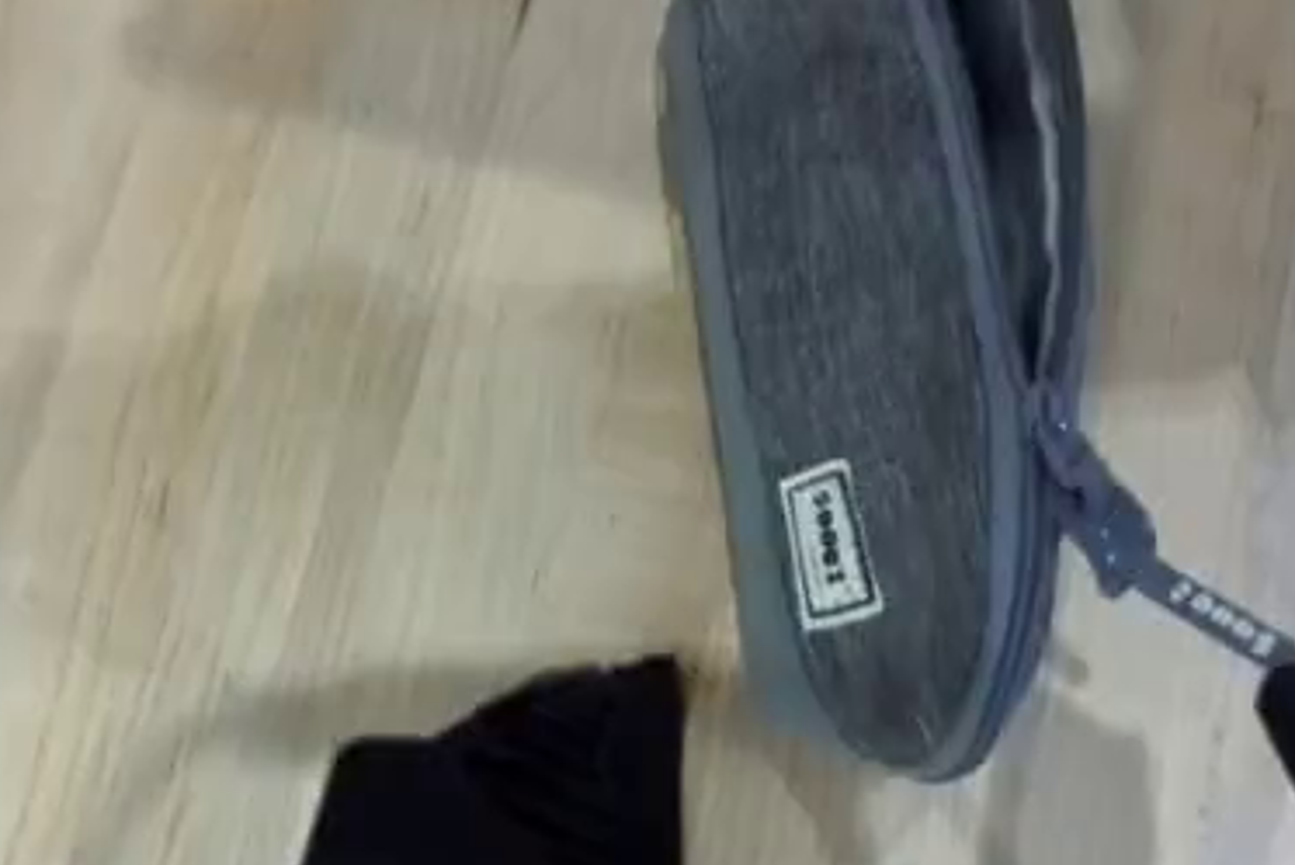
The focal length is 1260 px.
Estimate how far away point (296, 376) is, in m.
0.336
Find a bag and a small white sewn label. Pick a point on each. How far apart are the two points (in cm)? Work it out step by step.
Bag: at (873, 102), depth ≈ 26.9 cm
Small white sewn label: at (841, 599), depth ≈ 28.3 cm
Offset across the image ≈ 10.6 cm
Depth offset = 28.3 − 26.9 = 1.4 cm
Straight-line distance = √(offset across the image² + depth offset²) = √(10.6² + 1.4²) = 10.7 cm
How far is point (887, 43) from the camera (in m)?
0.267
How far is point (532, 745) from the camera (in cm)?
12.8
